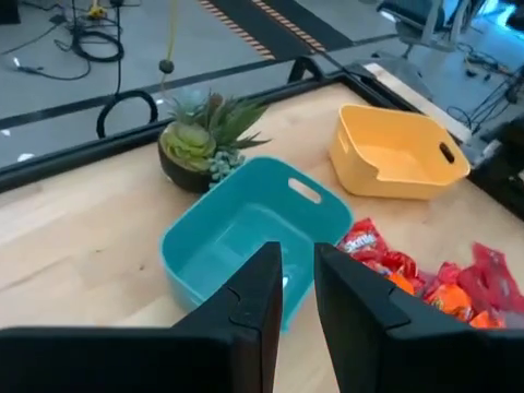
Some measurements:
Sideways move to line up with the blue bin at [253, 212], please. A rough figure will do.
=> left by 3 centimetres
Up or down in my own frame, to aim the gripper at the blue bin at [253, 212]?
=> down
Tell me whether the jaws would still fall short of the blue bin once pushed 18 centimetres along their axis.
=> yes
